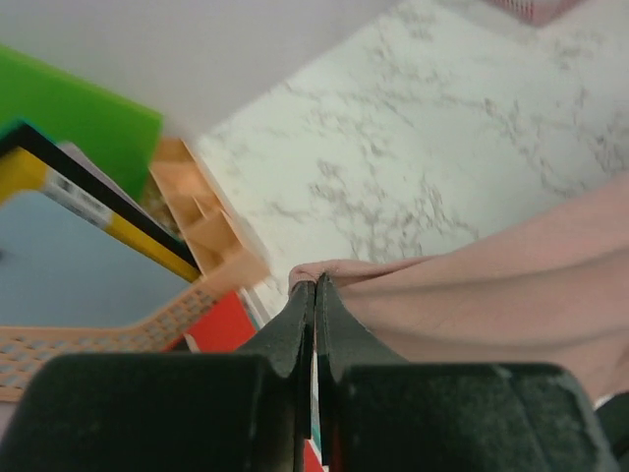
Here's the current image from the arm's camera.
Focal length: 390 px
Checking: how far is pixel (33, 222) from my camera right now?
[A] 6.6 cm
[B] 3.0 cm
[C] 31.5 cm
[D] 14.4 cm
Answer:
C
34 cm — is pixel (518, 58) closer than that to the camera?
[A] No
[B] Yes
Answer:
A
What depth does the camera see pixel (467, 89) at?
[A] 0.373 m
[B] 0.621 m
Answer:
B
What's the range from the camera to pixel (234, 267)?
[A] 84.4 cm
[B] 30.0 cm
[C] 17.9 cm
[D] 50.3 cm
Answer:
D
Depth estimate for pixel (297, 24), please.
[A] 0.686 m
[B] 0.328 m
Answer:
A
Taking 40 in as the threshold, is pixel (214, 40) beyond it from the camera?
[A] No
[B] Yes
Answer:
A
